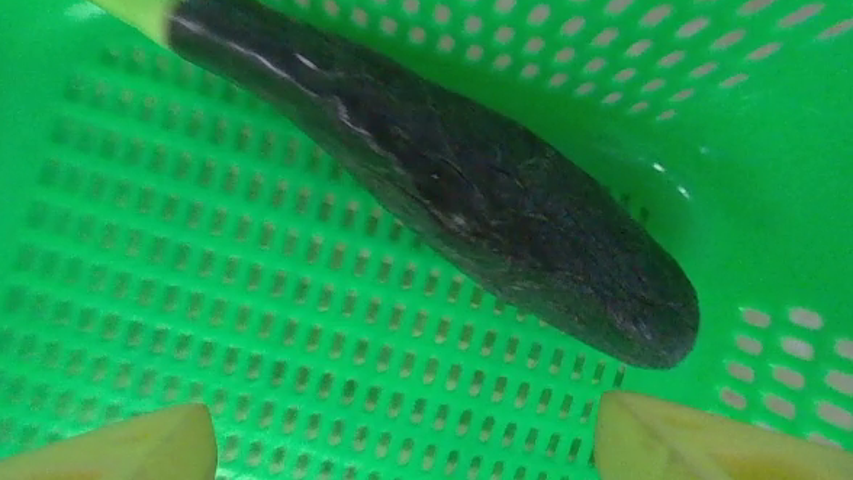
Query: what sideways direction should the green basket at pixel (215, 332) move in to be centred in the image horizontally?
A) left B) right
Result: B)
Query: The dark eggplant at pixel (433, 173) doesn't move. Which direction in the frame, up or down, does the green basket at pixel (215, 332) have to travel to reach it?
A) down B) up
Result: B)
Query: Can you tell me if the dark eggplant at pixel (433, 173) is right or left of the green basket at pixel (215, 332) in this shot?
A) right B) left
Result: A)
